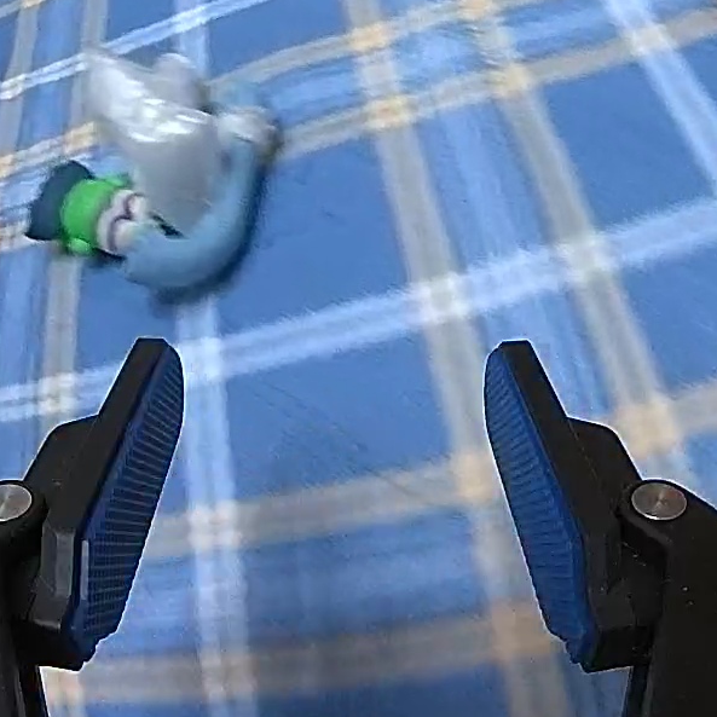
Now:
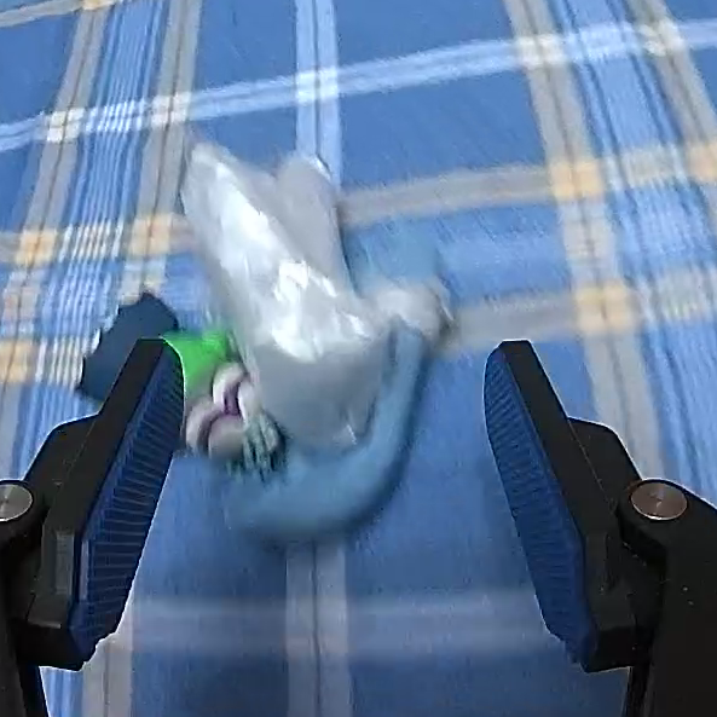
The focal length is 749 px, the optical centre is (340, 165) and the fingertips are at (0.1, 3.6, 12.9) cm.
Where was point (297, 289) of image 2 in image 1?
[153, 110]
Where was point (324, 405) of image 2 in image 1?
[186, 196]
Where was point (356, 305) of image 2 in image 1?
[196, 114]
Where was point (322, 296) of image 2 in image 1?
[170, 110]
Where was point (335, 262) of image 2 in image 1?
[189, 103]
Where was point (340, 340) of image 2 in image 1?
[179, 128]
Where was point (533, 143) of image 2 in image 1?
[340, 20]
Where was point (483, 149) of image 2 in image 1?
[304, 31]
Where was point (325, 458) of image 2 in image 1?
[193, 233]
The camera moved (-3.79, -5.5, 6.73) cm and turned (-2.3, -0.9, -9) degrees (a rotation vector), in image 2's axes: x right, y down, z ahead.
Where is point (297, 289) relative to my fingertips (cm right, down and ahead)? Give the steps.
Same point in image 1: (153, 110)
Lens distortion: small
Without the rotation = (153, 110) rotated by (2.3, 0.9, 9) degrees = (178, 52)
Disparity in y = 52 - 289 = -237 px
Pixels from centre = 52 - 165 = -113 px
Depth = (focal length * move down - pixels from centre * move ahead) / disparity = (749 * (-5.5) - (-113) * 6.73) / (-237) = (-4119.5 - (-760.49)) / (-237) = -3359.01 / (-237) = 14.2 cm
Right of the camera = (x - centre x) * depth / focal length = (297 - 340) * 14.2 / 749 = -0.8 cm
Down from the camera = (y - centre y) * depth / focal length = (289 - 165) * 14.2 / 749 = 2.4 cm
Offset = (right, down, depth) - fingertips = (-0.8, 2.4, 14.2) - (0.1, 3.6, 12.9) = (-0.9, -1.2, 1.3) cm
Between the fingers? no
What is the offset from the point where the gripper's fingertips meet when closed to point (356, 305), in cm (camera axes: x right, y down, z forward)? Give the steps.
Same point in image 1: (196, 114)
Lens distortion: small
Without the rotation = (196, 114) rotated by (2.3, 0.9, 9) degrees = (220, 63)
Disparity in y = 63 - 305 = -242 px
Pixels from centre = 63 - 165 = -102 px
Depth = (focal length * move down - pixels from centre * move ahead) / disparity = (749 * (-5.5) - (-102) * 6.73) / (-242) = (-4119.5 - (-686.46)) / (-242) = -3433.04 / (-242) = 14.2 cm
Right of the camera = (x - centre x) * depth / focal length = (356 - 340) * 14.2 / 749 = 0.3 cm
Down from the camera = (y - centre y) * depth / focal length = (305 - 165) * 14.2 / 749 = 2.7 cm
Offset = (right, down, depth) - fingertips = (0.3, 2.7, 14.2) - (0.1, 3.6, 12.9) = (0.2, -0.9, 1.3) cm
Between the fingers? maybe
